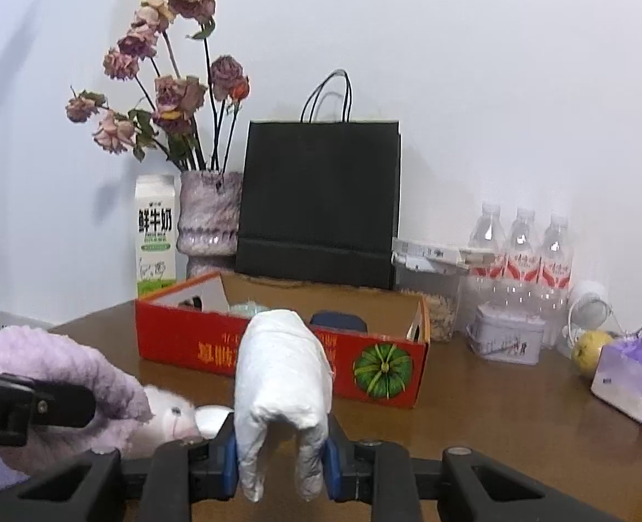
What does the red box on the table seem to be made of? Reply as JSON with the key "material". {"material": "cardboard"}
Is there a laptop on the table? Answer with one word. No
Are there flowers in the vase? Yes, there are several flowers in the vase.
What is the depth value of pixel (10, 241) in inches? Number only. 39.7
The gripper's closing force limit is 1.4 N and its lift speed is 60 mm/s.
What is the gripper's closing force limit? 1.4 N
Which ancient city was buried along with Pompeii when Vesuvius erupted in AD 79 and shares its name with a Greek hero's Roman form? Herculaneum was buried in that eruption and is named after Hercules.
